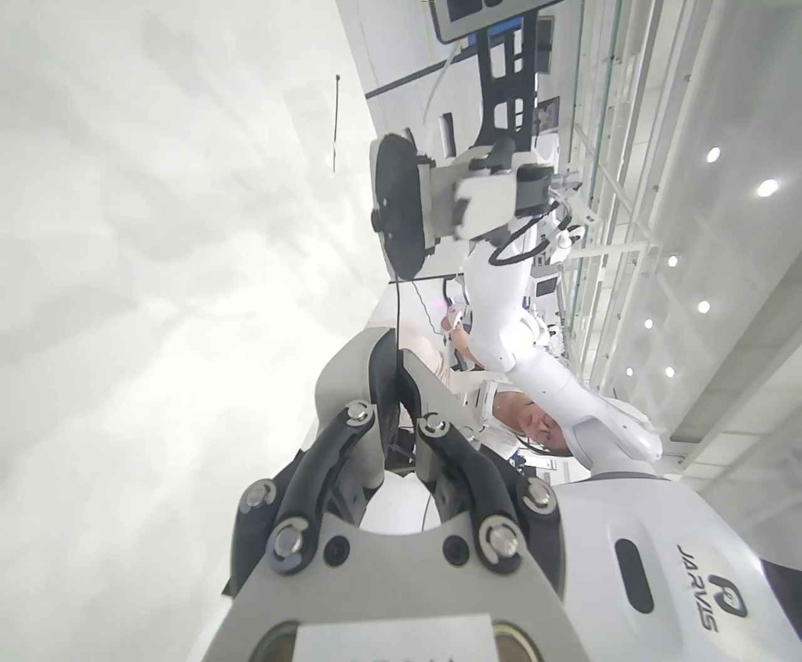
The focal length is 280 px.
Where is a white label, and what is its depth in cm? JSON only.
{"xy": [452, 637], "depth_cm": 4.5}
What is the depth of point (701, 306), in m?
3.159
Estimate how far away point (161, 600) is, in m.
0.206
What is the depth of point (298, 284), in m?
0.350
